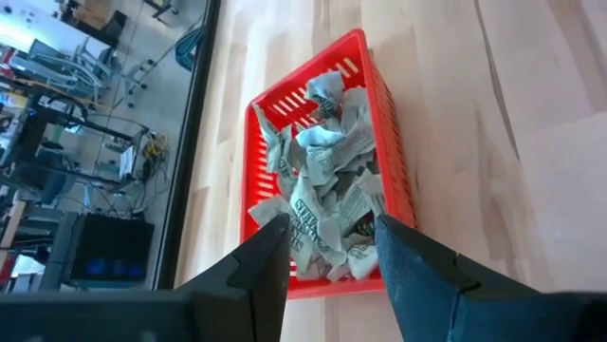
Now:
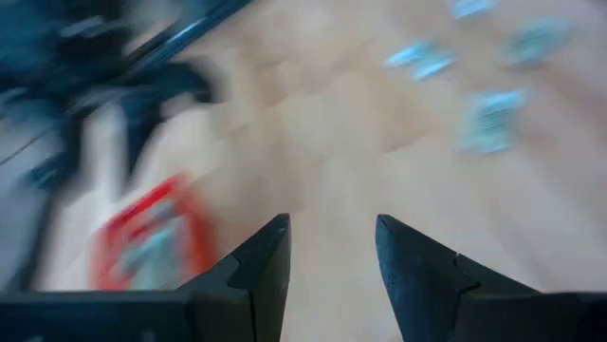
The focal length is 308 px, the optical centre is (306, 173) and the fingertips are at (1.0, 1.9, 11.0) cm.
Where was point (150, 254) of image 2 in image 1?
[307, 160]
